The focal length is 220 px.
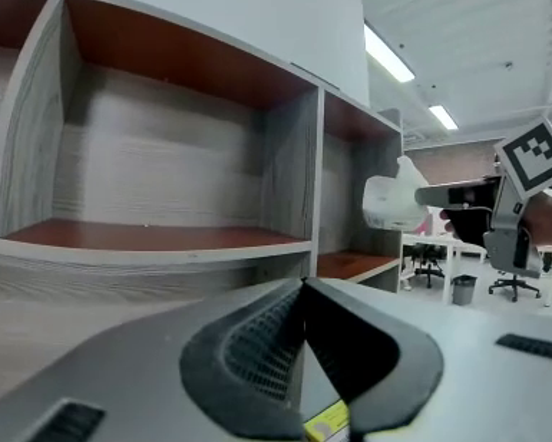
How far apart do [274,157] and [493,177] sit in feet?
0.972

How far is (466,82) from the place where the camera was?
6.412 feet

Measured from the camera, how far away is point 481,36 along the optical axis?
112.7 cm

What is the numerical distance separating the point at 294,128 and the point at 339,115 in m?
0.107

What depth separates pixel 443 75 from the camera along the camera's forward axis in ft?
6.427

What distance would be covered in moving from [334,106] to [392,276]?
14.19 inches

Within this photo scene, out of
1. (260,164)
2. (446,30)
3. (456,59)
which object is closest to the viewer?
(260,164)

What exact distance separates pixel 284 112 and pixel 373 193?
7.26 inches

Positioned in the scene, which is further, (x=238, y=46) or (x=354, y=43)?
(x=354, y=43)

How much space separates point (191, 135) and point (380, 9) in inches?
89.57

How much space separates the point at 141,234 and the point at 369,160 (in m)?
0.453

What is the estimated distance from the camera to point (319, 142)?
9.91 inches

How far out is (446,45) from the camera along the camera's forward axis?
4.686ft

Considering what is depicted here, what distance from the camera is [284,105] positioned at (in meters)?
0.301

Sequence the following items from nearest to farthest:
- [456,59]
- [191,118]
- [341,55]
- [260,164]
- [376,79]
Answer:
[191,118] < [260,164] < [341,55] < [456,59] < [376,79]

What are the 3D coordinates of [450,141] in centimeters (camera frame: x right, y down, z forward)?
(372.9, -151.6, 353.7)

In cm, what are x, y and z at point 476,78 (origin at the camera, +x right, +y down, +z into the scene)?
(276.2, -179.1, 179.8)

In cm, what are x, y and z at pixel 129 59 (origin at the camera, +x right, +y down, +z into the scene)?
(-18.6, -18.3, 19.1)

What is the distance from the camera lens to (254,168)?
0.352m

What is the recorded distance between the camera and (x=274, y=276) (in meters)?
0.332

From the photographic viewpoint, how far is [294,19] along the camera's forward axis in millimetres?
345

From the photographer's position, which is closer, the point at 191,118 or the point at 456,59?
the point at 191,118

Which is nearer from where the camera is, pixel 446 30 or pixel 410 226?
pixel 410 226
